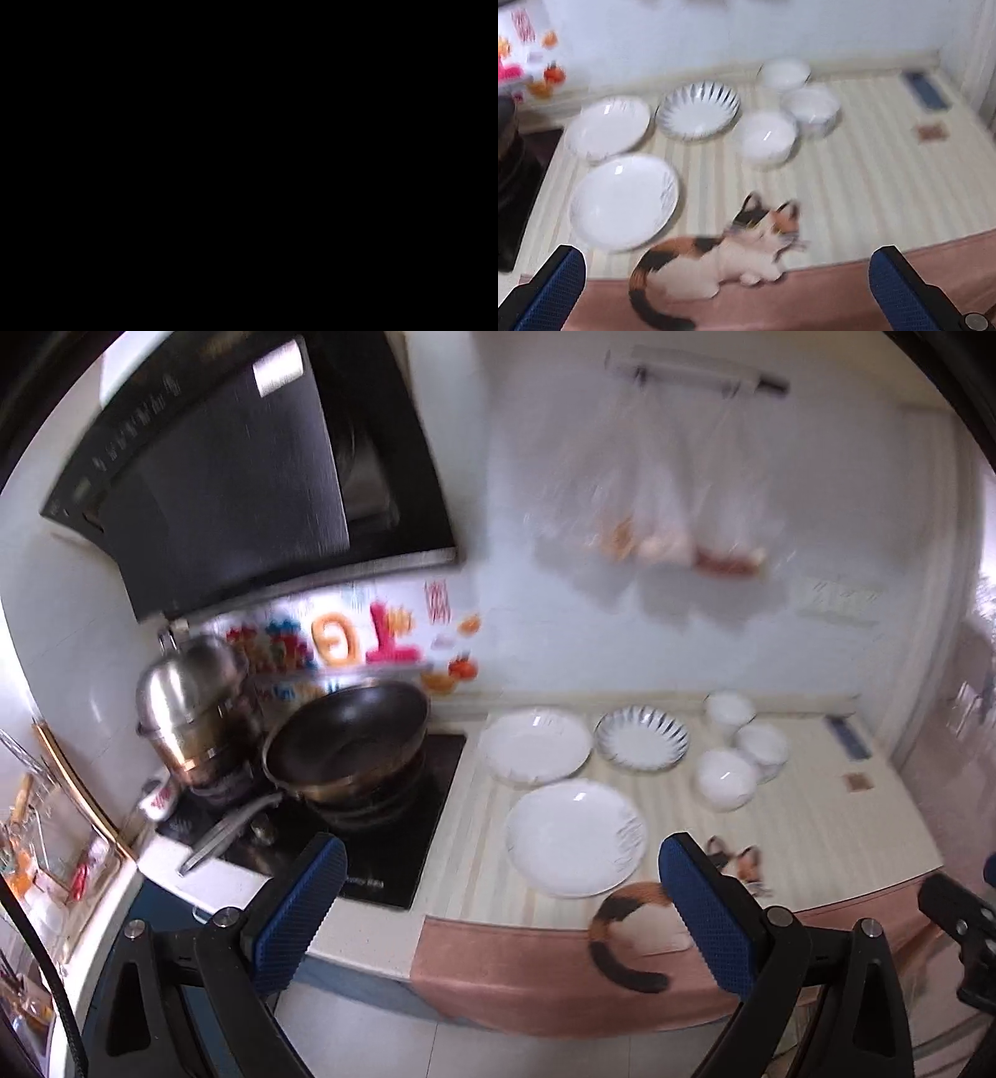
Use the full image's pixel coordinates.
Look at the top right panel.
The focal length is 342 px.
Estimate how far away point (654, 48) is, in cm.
71.7
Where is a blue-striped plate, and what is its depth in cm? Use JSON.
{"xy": [698, 110], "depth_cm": 74.4}
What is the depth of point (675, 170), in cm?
62.9
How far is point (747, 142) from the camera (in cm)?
65.1
